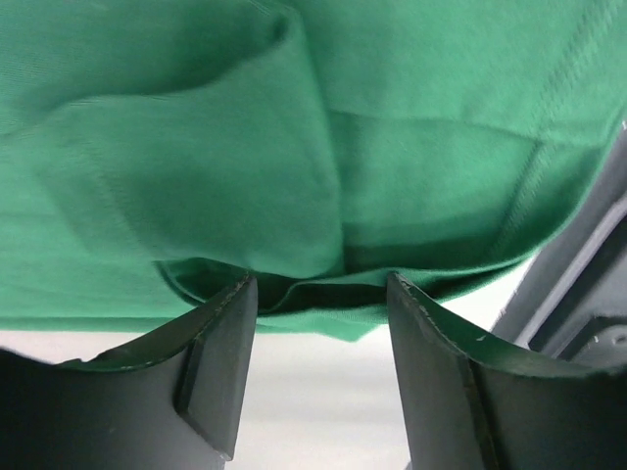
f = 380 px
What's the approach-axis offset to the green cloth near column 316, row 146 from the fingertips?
Around 0.6 in
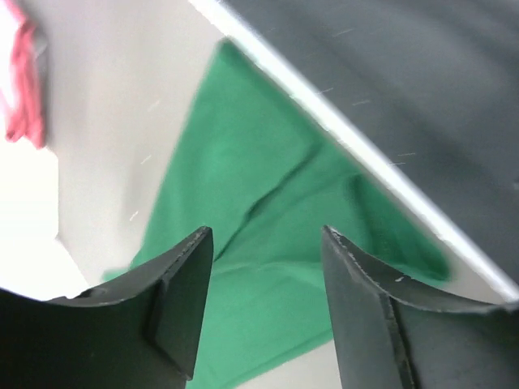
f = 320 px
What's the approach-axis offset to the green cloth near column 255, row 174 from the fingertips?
Around 4.1 in
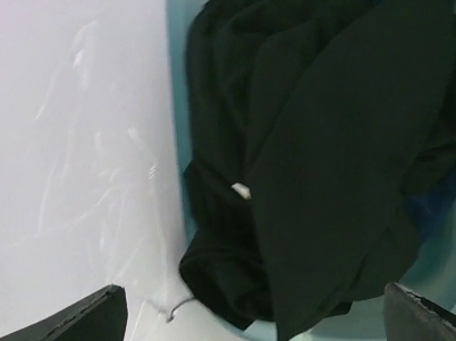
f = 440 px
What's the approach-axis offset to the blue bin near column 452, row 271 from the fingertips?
Around 4.1 in
